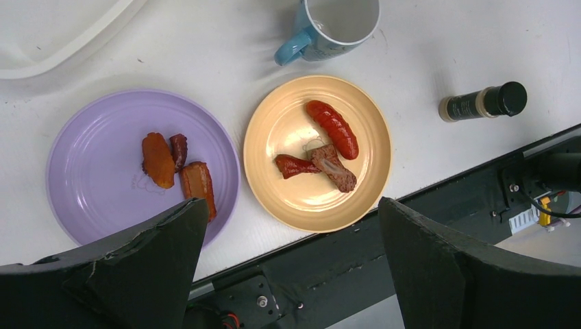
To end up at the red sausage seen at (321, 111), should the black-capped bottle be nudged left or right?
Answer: Left
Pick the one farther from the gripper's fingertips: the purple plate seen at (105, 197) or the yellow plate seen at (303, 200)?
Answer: The purple plate
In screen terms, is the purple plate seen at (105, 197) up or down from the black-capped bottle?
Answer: Down
